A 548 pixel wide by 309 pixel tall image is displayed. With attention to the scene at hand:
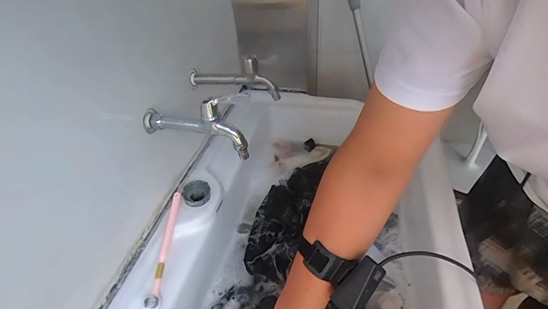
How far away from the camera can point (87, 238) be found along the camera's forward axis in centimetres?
68.6

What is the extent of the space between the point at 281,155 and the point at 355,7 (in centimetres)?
45.6

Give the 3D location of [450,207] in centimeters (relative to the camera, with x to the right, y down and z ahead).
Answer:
(30.2, 9.1, 50.4)

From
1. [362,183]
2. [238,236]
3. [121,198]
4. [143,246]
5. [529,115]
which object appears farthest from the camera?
[121,198]

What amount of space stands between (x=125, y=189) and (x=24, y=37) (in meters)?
0.447

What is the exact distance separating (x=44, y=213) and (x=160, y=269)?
1.145ft

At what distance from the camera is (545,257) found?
0.494 meters

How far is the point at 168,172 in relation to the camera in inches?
31.53

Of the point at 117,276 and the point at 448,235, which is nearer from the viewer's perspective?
the point at 117,276

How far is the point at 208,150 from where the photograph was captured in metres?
0.656

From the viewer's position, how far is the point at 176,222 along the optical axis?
50.5 centimetres

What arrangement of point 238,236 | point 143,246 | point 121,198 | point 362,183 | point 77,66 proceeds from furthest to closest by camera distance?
point 121,198 > point 238,236 > point 143,246 > point 77,66 > point 362,183

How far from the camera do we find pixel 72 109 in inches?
20.54

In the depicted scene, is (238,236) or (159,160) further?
(159,160)

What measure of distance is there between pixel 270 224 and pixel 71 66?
0.441 meters

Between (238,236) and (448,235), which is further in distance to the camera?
(238,236)

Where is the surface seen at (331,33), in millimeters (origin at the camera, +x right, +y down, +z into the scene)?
(184, -384, 940)

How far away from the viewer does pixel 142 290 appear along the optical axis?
0.447 metres

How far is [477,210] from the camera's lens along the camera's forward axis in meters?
0.612

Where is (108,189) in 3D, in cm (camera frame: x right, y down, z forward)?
(-38.1, 8.1, 68.1)

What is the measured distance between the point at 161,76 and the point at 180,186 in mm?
221

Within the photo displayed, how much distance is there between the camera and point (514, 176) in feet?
1.701

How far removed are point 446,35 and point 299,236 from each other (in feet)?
1.495
